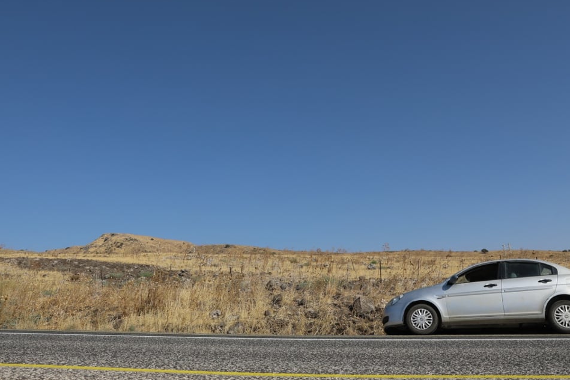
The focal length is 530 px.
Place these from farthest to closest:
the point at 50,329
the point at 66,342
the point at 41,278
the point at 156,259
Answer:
the point at 156,259
the point at 41,278
the point at 50,329
the point at 66,342

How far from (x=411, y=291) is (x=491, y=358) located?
5.14 m

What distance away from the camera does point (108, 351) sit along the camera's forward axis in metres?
7.90

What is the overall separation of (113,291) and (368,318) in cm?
790

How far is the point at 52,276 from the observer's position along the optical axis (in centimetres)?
2652

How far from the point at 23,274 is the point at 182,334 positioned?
1556 cm

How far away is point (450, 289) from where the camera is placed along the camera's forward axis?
38.5 feet

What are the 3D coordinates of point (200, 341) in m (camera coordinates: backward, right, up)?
(-9.21, -1.44, -2.60)

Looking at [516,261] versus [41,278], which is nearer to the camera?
[516,261]

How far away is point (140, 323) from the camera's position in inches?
543

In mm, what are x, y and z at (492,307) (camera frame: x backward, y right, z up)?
(-11446, 4530, -2571)

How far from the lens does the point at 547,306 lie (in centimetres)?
1115

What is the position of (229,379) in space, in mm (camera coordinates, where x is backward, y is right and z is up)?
(-5525, -564, -1949)

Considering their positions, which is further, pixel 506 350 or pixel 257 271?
pixel 257 271

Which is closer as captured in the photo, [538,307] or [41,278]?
[538,307]

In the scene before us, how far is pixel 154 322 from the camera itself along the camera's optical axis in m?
13.6

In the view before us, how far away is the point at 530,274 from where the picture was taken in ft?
38.2

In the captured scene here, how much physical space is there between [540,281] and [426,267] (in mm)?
9132

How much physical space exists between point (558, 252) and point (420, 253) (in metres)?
16.5

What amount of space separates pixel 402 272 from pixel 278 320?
654 cm

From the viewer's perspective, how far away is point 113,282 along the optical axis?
2236 cm

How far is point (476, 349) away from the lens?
25.4 ft

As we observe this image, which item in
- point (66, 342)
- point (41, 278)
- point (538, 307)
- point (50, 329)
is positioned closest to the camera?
point (66, 342)
